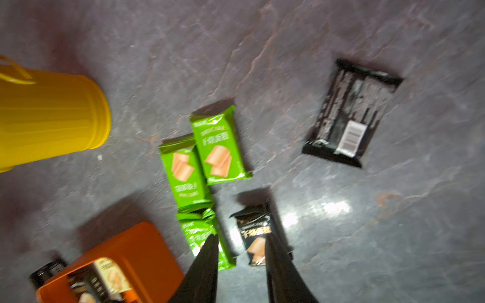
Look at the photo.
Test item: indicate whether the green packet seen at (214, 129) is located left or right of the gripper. left
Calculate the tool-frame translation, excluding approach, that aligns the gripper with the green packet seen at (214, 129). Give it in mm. 27 left, 25 up
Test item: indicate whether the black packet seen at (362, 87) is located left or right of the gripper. right
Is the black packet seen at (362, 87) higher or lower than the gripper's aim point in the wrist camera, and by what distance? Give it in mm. 67 up
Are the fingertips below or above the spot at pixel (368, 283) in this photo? above
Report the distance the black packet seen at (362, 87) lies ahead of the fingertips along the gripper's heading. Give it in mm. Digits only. 83
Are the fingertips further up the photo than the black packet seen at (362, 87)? no
